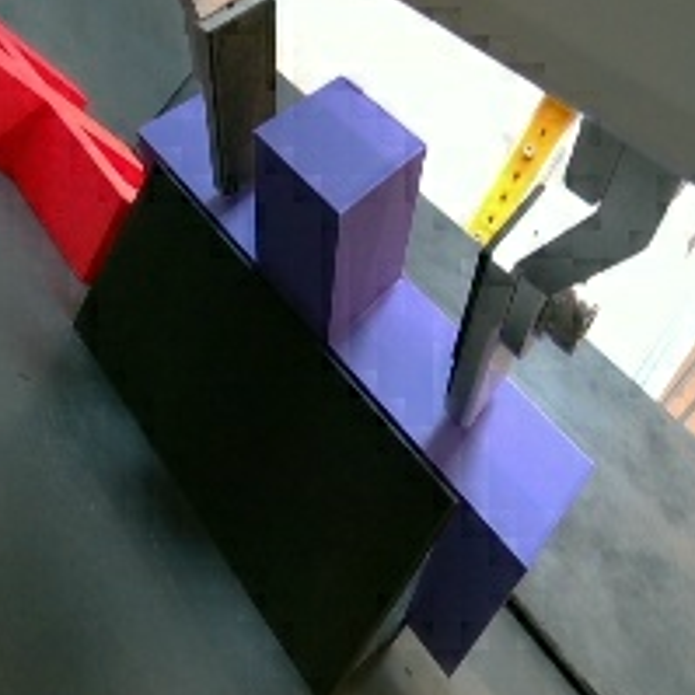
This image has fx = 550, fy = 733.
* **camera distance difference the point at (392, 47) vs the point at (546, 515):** 51.9 centimetres
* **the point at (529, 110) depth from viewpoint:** 58.5 centimetres
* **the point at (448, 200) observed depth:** 61.4 centimetres
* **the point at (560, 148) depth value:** 54.4 centimetres
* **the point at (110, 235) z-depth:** 20.6 centimetres
